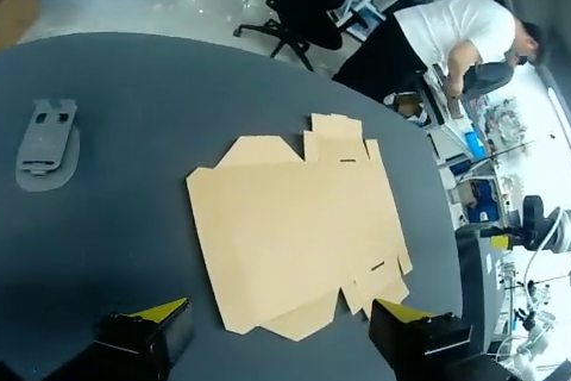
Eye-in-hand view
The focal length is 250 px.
How wide is the box from the gripper's point of view (meters)? Digits only. 0.27
What's the distance from my viewpoint to the box (meters)? Digits only. 0.33
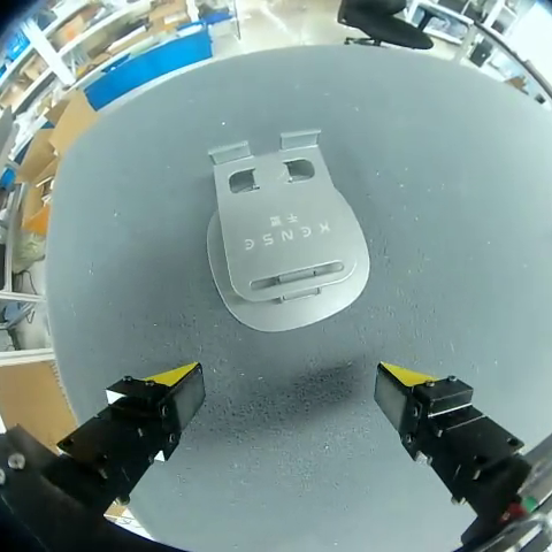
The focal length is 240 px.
How wide is the stand from the gripper's point of view (meters)? Digits only. 0.09
What's the distance from my viewpoint to the stand (meters)? Digits only. 0.11
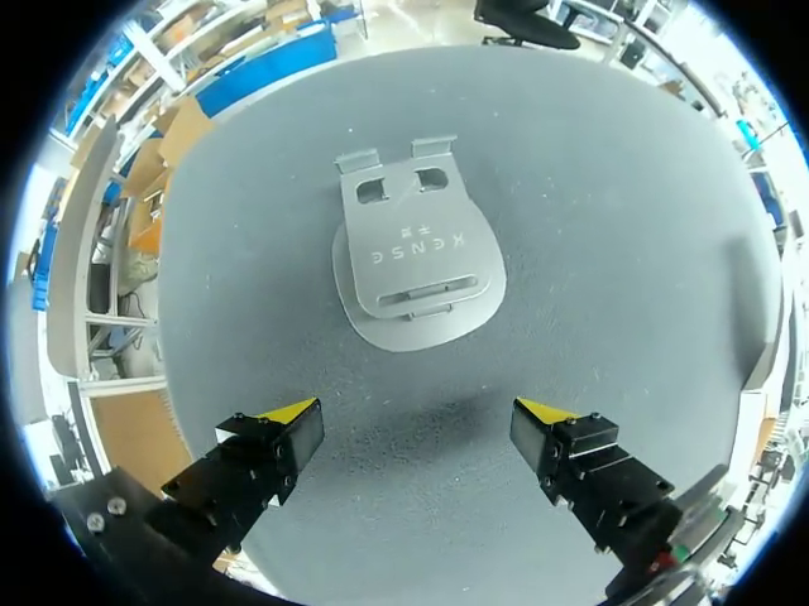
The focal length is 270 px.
How wide is the grey metal phone stand from the gripper's point of view (meters)? Digits only. 0.09
What's the distance from my viewpoint to the grey metal phone stand (meters)? Digits only. 0.11
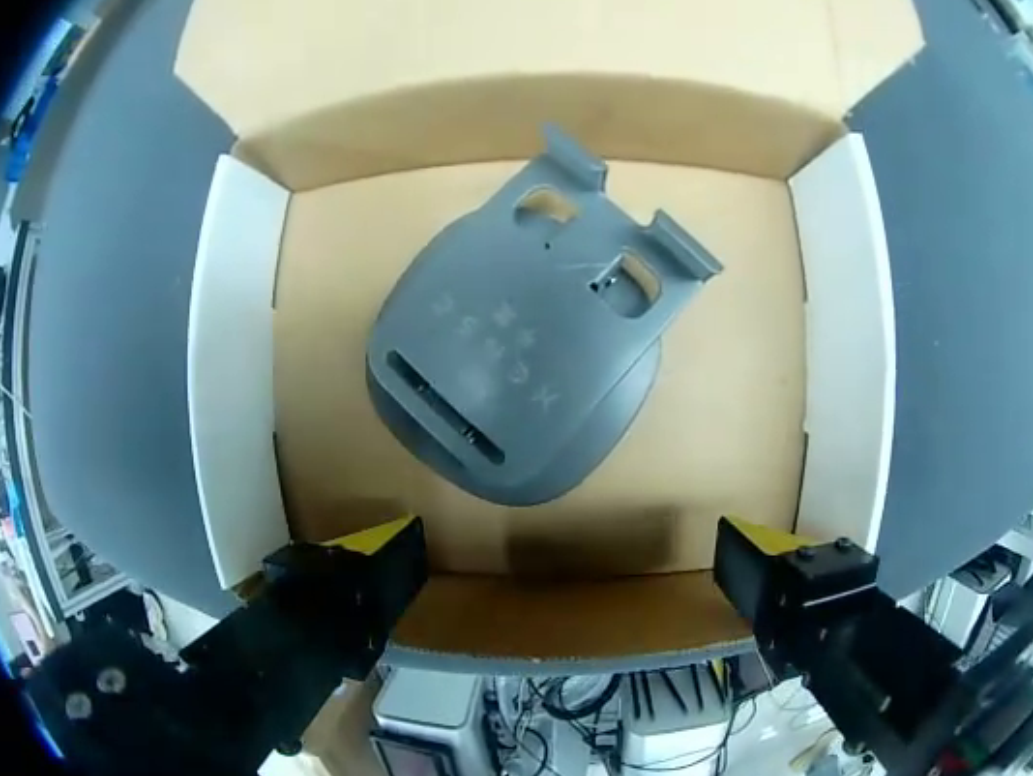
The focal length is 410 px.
How wide is the grey phone stand from the gripper's point of view (meters)? Digits only. 0.08
What's the distance from my viewpoint to the grey phone stand (meters)? Digits only. 0.10
